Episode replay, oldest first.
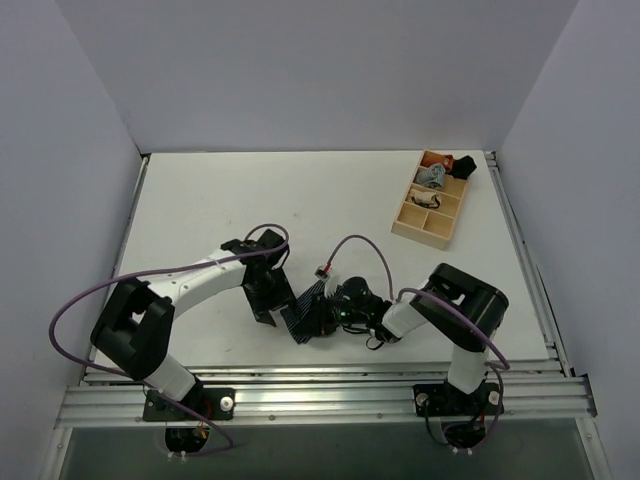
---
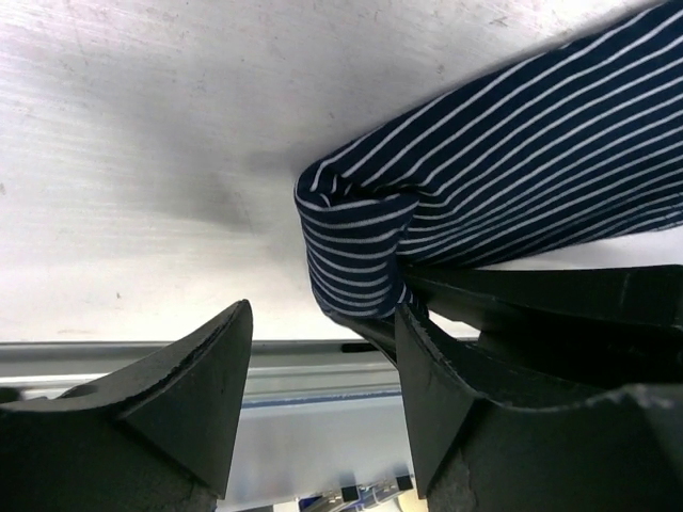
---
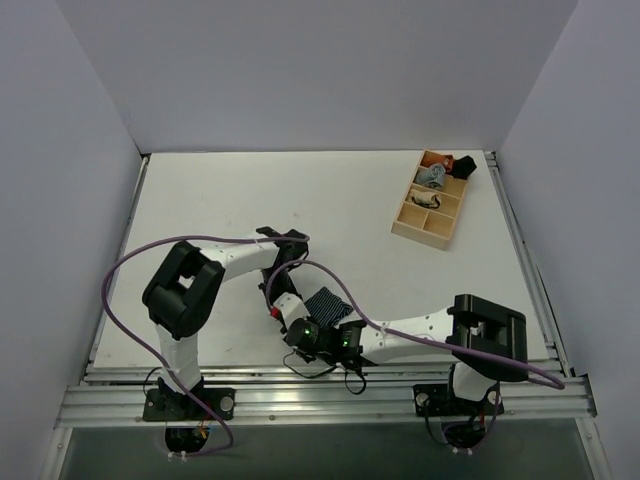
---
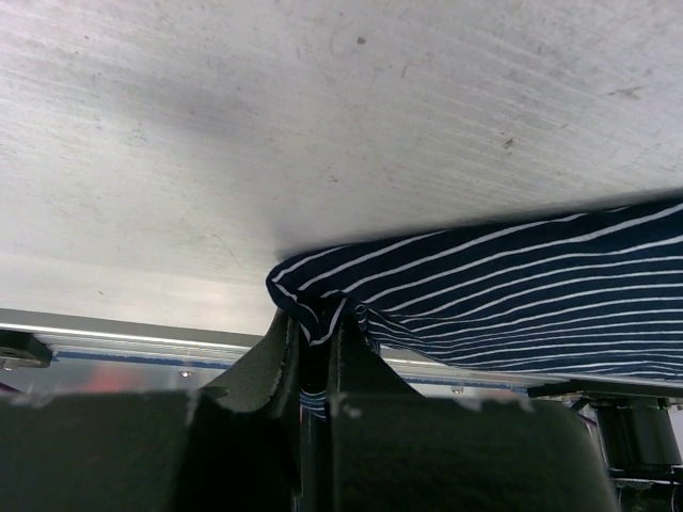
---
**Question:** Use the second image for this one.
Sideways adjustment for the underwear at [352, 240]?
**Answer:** Right: 0.4 inches.

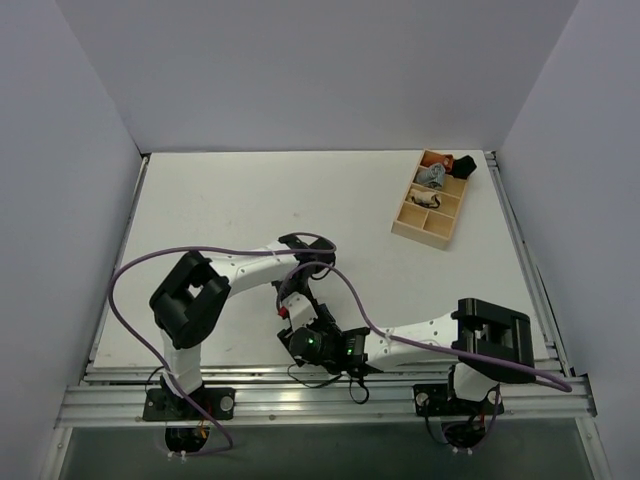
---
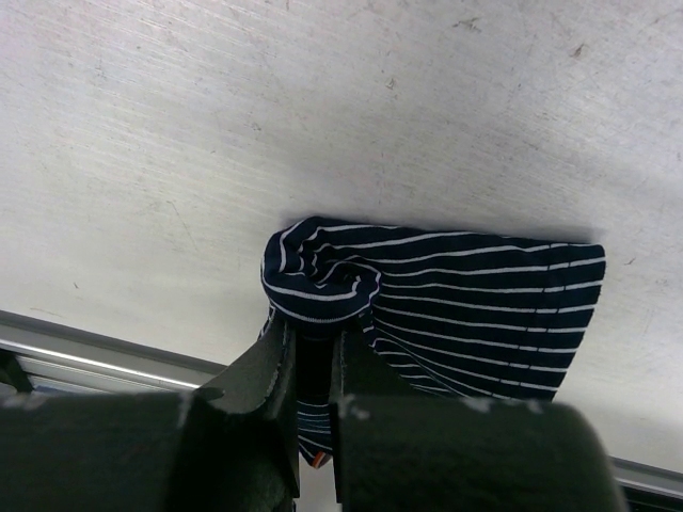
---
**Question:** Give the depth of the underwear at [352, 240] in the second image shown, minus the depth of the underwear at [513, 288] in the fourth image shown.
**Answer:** 1.1 inches.

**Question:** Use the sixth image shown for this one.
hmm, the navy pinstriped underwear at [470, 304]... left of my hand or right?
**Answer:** Right.

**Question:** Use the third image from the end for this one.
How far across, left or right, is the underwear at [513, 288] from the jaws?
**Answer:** Right: 2.2 inches.

